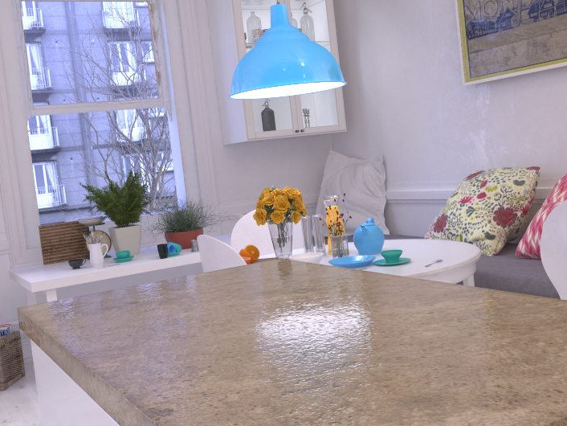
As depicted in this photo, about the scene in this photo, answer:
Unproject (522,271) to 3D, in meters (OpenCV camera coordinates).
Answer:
(1.06, 0.26, 3.19)

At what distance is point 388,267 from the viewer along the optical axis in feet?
9.16

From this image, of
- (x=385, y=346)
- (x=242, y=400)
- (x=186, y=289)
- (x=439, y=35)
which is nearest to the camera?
(x=242, y=400)

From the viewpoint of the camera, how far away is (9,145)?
442 centimetres

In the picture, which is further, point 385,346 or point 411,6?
point 411,6

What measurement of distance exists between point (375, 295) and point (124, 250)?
3158 mm

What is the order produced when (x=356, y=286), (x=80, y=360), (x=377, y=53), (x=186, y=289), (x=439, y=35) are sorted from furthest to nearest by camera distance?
(x=377, y=53) → (x=439, y=35) → (x=186, y=289) → (x=356, y=286) → (x=80, y=360)

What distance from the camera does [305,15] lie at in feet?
16.4

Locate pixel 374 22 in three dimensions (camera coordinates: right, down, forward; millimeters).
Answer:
(634, -1322, 4947)

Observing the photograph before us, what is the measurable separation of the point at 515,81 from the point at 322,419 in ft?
11.8

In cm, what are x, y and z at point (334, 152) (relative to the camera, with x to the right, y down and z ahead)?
(38, -46, 535)

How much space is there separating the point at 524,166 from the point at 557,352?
3.34 m

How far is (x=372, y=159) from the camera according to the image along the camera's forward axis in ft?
17.0

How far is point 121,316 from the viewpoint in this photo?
1308mm

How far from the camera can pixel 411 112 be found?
4737 millimetres

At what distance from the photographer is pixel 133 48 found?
4.95 meters

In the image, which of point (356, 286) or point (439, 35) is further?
point (439, 35)

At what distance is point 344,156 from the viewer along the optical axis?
5361 mm

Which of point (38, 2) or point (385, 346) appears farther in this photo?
point (38, 2)

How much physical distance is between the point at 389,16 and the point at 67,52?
7.16 feet

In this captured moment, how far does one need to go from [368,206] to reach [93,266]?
2.08 metres

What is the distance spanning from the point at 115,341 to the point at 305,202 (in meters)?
4.38

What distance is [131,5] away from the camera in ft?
16.2
